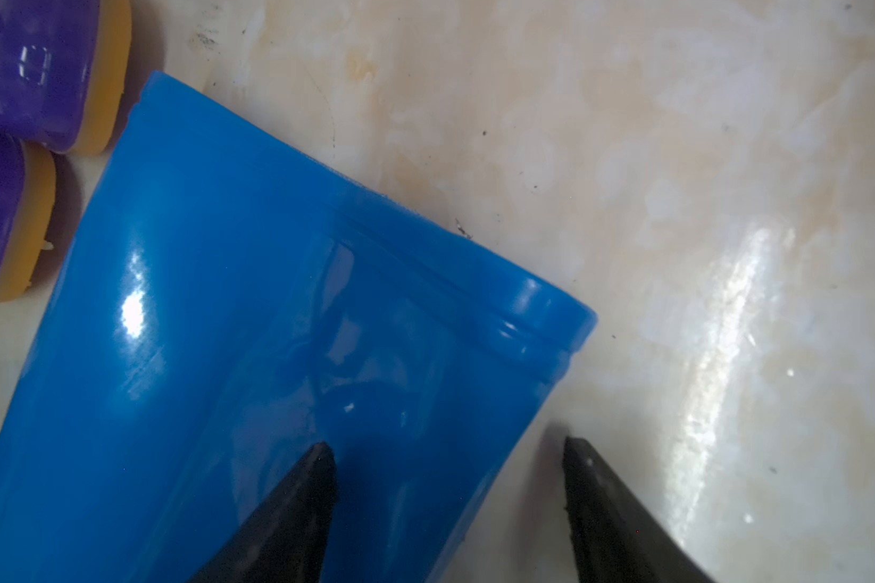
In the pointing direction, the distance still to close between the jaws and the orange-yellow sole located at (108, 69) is 4 in.
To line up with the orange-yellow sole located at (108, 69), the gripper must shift left.
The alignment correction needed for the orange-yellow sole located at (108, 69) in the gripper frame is 5 in left and 4 in up.
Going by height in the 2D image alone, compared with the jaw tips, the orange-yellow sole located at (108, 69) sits higher.
